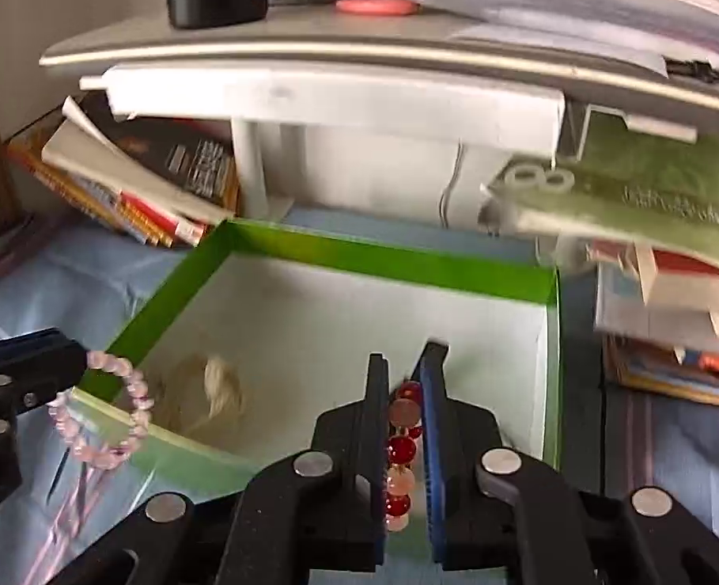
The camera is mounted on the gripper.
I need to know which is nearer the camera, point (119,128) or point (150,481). point (150,481)
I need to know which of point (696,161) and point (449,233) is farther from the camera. point (449,233)
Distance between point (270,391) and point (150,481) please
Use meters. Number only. 0.110
